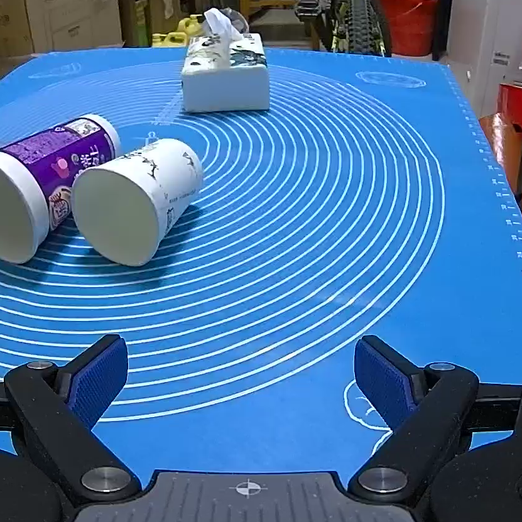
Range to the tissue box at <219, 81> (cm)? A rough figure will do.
45 cm.
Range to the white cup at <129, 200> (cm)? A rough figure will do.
26 cm.
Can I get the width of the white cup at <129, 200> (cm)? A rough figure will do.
6 cm.
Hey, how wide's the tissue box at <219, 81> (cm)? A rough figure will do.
9 cm.
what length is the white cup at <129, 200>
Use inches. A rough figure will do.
3 in.
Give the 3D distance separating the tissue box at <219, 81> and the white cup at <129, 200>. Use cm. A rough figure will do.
23 cm.
